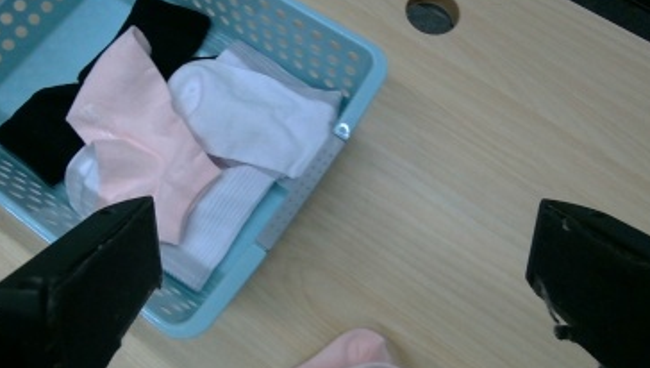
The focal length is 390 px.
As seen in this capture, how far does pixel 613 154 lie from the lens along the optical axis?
13.00 inches

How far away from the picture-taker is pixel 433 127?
32.9 centimetres

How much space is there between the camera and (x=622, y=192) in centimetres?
32.2

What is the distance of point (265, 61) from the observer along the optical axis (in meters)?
0.326

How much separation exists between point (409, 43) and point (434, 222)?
0.526 ft

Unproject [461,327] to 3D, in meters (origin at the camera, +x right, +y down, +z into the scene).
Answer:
(0.100, 0.106, 0.288)

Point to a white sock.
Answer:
[252,115]

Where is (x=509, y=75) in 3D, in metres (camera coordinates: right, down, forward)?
(0.161, -0.094, 0.345)

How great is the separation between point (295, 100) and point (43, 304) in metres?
0.267

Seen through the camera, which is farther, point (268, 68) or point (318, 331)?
point (268, 68)

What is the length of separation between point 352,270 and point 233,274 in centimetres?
11.2

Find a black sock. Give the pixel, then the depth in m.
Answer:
[41,129], 0.302 m

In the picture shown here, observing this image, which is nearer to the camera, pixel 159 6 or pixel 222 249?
pixel 222 249

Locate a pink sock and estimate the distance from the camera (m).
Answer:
[140, 125], 0.293 m

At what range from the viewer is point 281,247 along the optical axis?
0.971 ft

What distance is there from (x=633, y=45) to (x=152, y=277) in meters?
0.441

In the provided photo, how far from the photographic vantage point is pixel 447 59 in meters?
0.346

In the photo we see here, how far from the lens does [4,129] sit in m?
0.298

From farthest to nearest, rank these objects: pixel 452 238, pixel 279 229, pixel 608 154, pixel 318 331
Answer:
pixel 608 154, pixel 452 238, pixel 318 331, pixel 279 229

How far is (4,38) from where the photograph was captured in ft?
0.991
